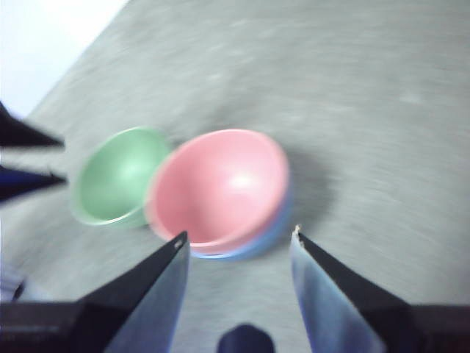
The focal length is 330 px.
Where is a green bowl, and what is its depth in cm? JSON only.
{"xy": [121, 175], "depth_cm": 50.1}
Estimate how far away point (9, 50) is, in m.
0.717
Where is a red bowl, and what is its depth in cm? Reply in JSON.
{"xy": [221, 187], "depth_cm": 41.4}
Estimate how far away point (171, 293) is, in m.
0.104
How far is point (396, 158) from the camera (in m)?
0.378
